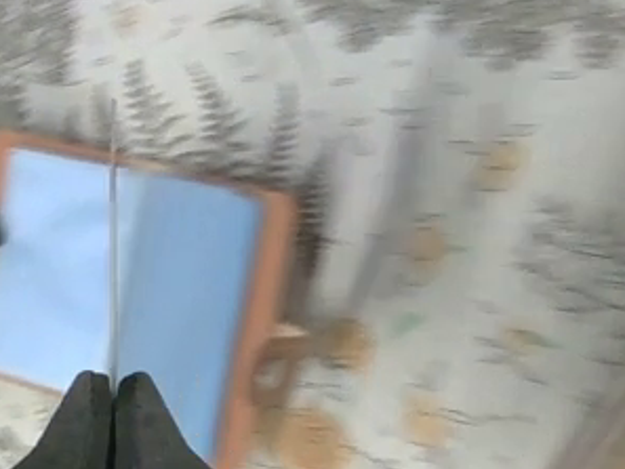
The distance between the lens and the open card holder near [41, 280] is 368 millimetres.
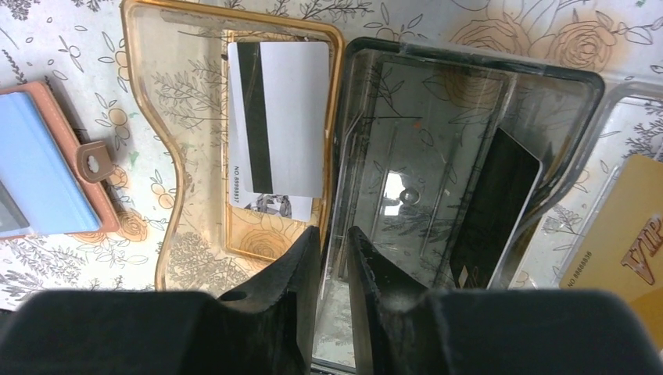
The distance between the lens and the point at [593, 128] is 105 millimetres.
